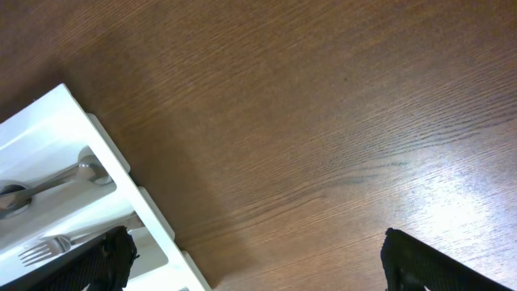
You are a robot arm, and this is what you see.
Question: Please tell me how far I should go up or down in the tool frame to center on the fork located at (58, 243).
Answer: Down by 19.4cm

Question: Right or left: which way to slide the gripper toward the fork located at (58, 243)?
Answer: Left

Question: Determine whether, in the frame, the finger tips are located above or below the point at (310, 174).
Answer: Below

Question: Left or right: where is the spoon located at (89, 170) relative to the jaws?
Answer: Left

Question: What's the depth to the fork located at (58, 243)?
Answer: About 34.7cm

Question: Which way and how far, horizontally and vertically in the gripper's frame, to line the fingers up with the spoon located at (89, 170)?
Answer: Left by 20.6cm, then down by 9.1cm

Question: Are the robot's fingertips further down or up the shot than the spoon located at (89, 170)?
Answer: Down

